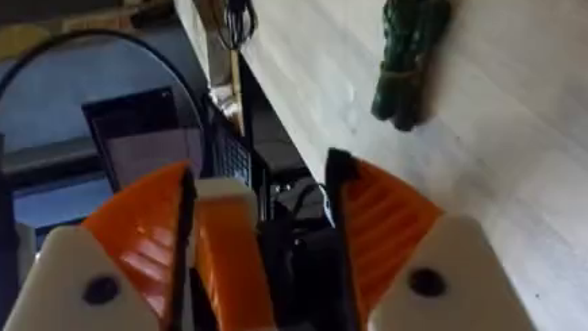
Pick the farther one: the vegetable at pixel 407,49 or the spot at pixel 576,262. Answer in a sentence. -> For the vegetable at pixel 407,49 versus the spot at pixel 576,262, the deeper object is the vegetable at pixel 407,49.
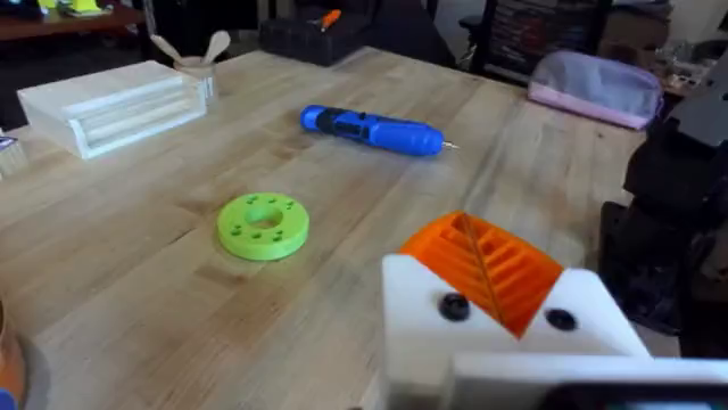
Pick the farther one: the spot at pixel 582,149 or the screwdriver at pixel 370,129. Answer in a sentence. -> For the spot at pixel 582,149 versus the screwdriver at pixel 370,129, the deeper object is the spot at pixel 582,149.
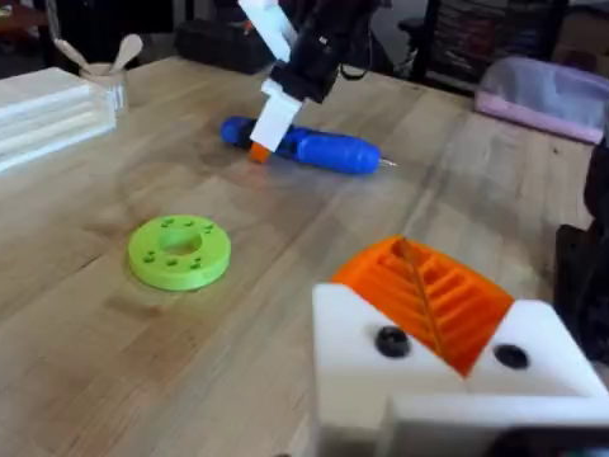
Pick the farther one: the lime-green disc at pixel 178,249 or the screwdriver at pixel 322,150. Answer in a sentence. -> For the lime-green disc at pixel 178,249 versus the screwdriver at pixel 322,150, the deeper object is the screwdriver.
